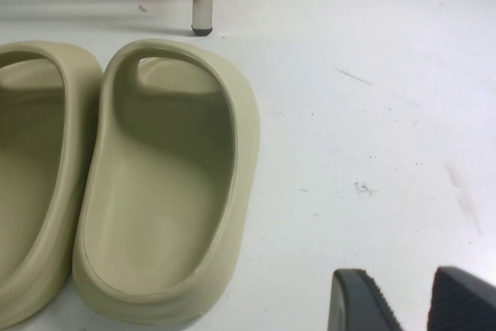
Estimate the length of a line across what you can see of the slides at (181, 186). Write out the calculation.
Physical size ≈ 9.7 cm
Opposite edges: (89, 171), (249, 198)
Apparent size = √((249 - 89)² + (198 - 171)²) = 162 px
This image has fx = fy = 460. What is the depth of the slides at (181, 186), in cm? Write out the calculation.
Depth = focal length × physical size / apparent size = 460 × 9.7 / 162 = 27.5 cm
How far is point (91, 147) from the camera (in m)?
0.296
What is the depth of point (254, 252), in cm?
28.8
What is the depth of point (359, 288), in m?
0.103
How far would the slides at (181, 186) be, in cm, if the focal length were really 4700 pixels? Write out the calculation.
Depth = focal length × physical size / apparent size = 4700 × 9.7 / 162 = 281.4 cm
